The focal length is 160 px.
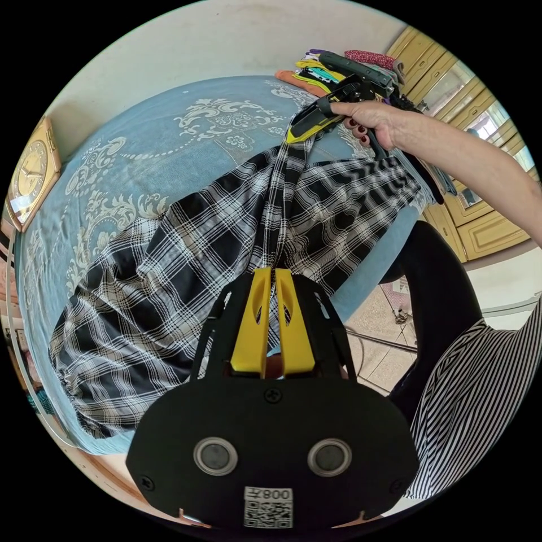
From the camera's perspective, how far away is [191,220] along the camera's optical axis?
0.234 meters

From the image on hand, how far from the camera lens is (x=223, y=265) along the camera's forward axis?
0.251 meters

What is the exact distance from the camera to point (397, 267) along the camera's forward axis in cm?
52.7

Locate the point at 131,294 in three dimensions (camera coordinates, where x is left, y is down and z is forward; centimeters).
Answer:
(23.5, 2.9, 19.8)

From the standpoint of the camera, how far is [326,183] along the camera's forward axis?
0.328m

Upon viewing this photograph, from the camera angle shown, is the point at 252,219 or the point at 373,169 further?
the point at 373,169

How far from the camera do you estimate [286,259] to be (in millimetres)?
269

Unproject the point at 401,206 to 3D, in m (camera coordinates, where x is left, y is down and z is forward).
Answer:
(-0.405, -0.220, 0.374)

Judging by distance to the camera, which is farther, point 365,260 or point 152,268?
point 365,260

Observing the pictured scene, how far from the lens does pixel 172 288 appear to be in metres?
0.224

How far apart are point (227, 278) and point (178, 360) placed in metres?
0.155

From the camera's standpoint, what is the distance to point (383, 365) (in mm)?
1057

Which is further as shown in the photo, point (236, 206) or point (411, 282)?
point (411, 282)

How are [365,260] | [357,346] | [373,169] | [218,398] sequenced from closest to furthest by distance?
[218,398] < [365,260] < [373,169] < [357,346]

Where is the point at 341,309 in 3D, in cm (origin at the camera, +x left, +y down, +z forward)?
(-13.0, 6.3, 28.3)

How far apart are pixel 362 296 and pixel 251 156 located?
0.411m

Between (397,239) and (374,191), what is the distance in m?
0.151

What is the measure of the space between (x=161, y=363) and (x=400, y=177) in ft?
2.921

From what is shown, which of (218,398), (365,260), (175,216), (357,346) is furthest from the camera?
(357,346)

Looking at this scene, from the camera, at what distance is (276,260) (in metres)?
0.261

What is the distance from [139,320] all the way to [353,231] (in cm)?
43.7

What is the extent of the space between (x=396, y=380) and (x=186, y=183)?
1987mm

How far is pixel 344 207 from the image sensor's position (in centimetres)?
32.1
